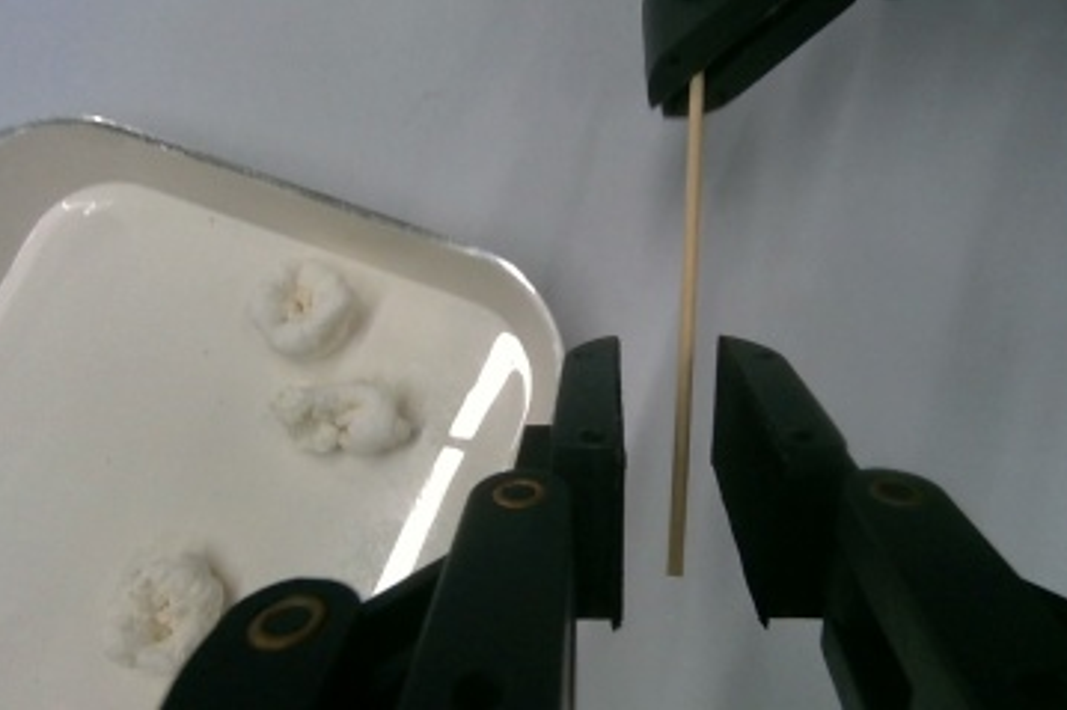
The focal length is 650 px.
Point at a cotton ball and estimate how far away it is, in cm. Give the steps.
Pixel: (304, 298)
Opposite edges: (271, 276), (338, 344)
Apparent span = sqrt((338 - 271)^2 + (344 - 276)^2) = 95 px
Actual span ≈ 2.1 cm
Depth = focal length * actual span / apparent span = 650 * 2.1 / 95 = 14.4 cm
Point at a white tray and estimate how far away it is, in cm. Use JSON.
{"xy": [135, 456], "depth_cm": 15.0}
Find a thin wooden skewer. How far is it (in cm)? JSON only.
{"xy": [699, 78], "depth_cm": 12.4}
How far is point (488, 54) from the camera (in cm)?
16.9
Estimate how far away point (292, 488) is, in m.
0.148
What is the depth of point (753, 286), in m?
0.157
